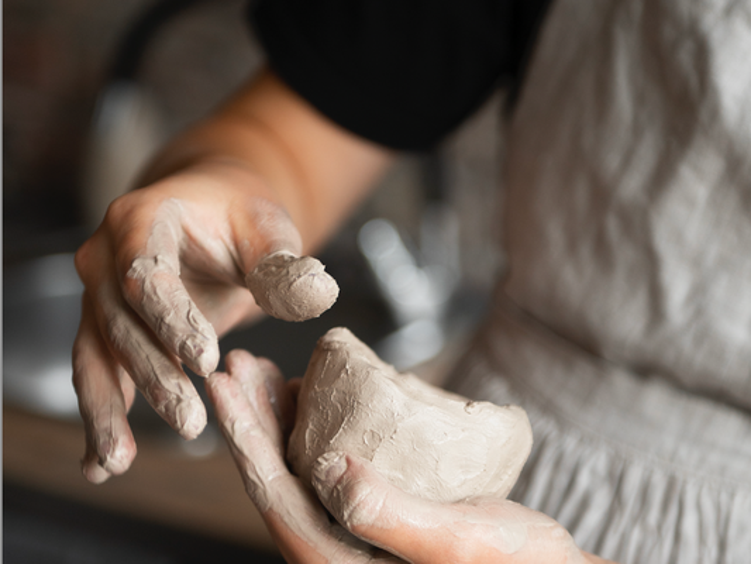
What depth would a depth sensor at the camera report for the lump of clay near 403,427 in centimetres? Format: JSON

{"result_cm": 38.4}

